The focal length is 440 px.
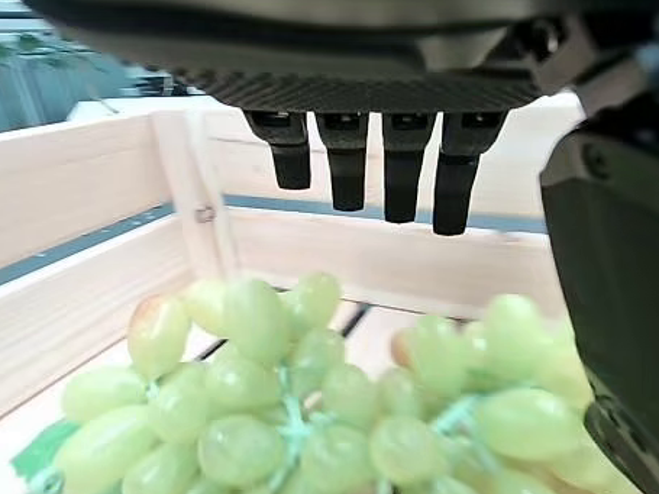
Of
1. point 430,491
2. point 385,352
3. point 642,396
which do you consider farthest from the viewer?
point 385,352

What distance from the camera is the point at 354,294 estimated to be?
29.0cm

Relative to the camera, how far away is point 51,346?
0.824 feet

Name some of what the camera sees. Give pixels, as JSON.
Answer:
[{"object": "grapes", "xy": [315, 444]}]

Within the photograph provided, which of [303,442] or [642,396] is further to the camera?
[303,442]

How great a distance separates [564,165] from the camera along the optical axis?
0.060 metres

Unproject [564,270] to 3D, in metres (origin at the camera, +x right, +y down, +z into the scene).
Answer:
(0.038, 0.004, 0.068)

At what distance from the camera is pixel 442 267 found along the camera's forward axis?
24.6 cm

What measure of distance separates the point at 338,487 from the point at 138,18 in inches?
4.54

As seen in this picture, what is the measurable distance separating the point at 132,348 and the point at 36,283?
10.3 cm

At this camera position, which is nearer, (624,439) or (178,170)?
(624,439)

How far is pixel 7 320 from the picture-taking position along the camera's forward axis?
0.233 m

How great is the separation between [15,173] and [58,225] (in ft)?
0.110

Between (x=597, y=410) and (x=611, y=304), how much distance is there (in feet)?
0.091

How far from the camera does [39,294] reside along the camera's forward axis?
24.3 cm

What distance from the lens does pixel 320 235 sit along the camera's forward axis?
288 millimetres

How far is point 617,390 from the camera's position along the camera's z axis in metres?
0.065

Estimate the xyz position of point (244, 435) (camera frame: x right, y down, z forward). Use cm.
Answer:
(-2.4, 5.4, 12.7)
